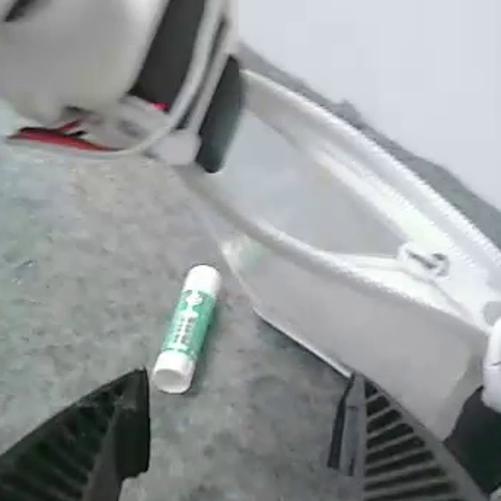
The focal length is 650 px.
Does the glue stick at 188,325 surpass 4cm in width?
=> no
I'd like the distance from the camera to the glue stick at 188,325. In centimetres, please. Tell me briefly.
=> The camera is separated from the glue stick at 188,325 by 36.5cm.
